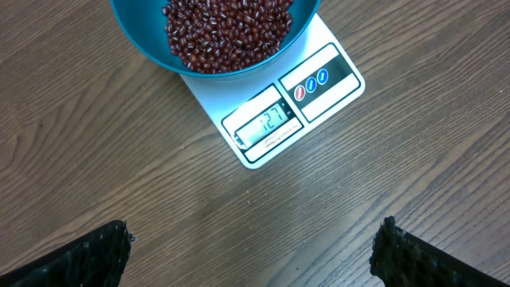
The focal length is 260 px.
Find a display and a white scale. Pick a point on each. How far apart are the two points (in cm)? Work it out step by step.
Display: at (264, 123), depth ≈ 26.8 cm
White scale: at (268, 104), depth ≈ 26.6 cm
Offset across the image ≈ 2.0 cm
Depth offset = 26.8 − 26.6 = 0.2 cm
Straight-line distance = √(offset across the image² + depth offset²) = √(2.0² + 0.2²) = 2.0 cm
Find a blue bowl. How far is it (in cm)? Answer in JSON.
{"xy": [140, 17], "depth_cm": 22.4}
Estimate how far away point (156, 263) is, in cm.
28.4
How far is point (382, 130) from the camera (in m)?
0.277
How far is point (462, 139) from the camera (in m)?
0.270
